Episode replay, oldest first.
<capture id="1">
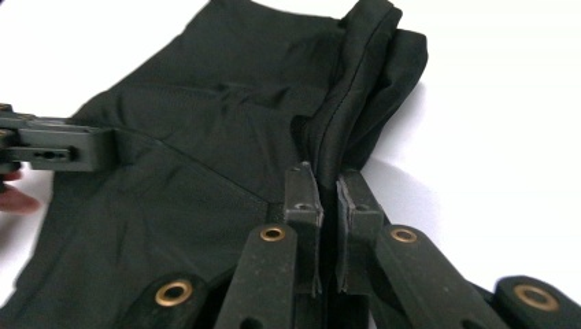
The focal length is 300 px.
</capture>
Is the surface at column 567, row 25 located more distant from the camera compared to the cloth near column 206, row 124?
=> No.
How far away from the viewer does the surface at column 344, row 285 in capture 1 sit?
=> 0.078 metres.
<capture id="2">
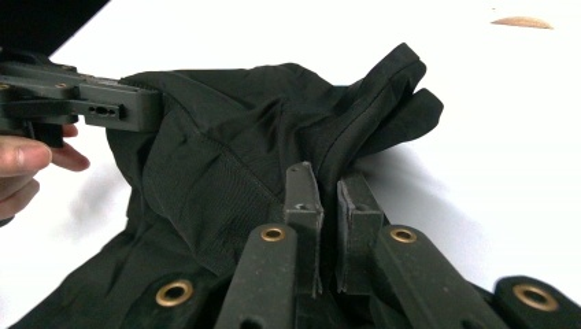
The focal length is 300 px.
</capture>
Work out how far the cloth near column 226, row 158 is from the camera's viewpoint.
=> 0.144 metres.
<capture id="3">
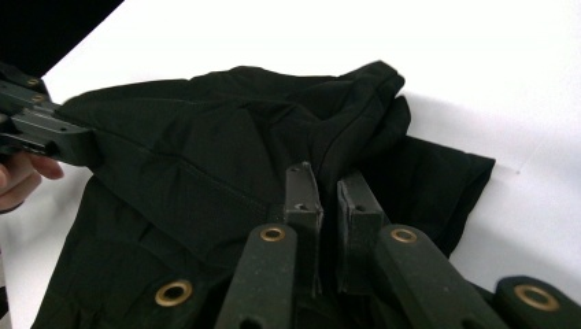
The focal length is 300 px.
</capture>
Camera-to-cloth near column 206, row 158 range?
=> 0.146 metres.
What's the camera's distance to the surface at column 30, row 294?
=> 0.219 metres.
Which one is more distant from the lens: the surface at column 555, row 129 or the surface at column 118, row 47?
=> The surface at column 118, row 47.
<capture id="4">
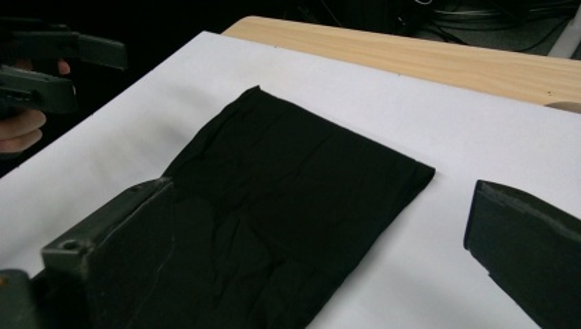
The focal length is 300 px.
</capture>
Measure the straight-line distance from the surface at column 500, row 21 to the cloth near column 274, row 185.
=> 1.615 metres.
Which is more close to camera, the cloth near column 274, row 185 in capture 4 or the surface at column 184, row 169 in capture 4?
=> The cloth near column 274, row 185 in capture 4.
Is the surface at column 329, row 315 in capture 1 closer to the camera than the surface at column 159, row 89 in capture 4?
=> Yes.
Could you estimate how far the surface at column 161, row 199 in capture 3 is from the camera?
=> 0.163 metres.
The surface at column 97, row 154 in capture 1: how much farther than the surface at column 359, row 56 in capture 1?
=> 0.061 metres.
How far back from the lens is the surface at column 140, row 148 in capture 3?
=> 0.156 metres.
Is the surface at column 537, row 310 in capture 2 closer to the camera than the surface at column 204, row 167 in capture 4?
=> Yes.
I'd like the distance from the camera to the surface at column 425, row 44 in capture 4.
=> 0.376 metres.
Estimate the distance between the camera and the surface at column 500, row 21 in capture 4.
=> 1.356 metres.
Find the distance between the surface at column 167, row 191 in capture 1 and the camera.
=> 0.165 metres.
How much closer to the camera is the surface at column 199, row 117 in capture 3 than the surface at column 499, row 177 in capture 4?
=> 0.060 metres.
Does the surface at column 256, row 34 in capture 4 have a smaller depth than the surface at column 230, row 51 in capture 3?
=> No.
